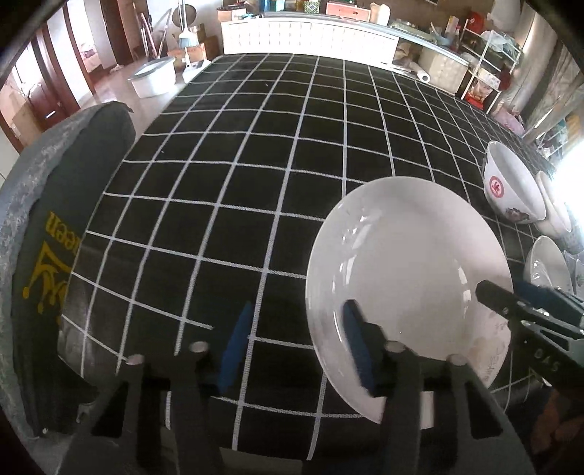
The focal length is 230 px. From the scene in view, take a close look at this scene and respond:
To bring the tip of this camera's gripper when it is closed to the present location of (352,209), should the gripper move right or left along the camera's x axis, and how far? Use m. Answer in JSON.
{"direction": "right", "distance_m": 0.038}

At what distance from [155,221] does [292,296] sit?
132 mm

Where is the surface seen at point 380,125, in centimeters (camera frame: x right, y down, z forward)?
(10.4, -14.6, 23.0)

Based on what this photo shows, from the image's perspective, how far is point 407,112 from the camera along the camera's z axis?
253mm

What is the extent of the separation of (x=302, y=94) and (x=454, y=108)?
31.3 centimetres

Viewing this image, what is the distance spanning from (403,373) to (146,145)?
1.003 ft

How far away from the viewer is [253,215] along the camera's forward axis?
170 mm

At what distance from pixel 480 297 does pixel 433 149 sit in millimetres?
189

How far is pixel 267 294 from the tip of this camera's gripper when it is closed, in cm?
2.4

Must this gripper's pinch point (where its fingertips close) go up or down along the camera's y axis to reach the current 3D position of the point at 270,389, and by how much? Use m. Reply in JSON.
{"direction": "down", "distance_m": 0.056}

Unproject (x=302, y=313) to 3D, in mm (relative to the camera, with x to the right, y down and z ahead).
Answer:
(4, 45, 142)

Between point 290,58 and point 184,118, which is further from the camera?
point 290,58

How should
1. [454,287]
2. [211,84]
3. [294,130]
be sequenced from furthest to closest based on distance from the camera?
[211,84] → [294,130] → [454,287]

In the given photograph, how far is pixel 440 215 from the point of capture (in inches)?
5.85

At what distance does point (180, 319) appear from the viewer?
134mm

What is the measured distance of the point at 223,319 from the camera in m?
0.137

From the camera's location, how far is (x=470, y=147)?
0.786 ft

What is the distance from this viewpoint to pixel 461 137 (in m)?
0.247

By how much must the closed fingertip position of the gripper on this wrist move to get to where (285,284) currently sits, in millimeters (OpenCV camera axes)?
(-6, -8, 19)

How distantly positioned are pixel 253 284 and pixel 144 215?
12.1cm

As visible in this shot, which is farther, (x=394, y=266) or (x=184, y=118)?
(x=184, y=118)

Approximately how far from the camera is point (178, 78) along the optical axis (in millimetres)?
1030

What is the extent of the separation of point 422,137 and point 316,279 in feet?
0.804

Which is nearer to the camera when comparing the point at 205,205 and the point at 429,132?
the point at 205,205

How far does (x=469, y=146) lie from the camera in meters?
0.240

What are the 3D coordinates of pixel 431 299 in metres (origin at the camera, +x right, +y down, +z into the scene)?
(0.100, 0.040, 0.138)

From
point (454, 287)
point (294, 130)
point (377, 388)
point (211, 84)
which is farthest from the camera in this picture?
point (211, 84)
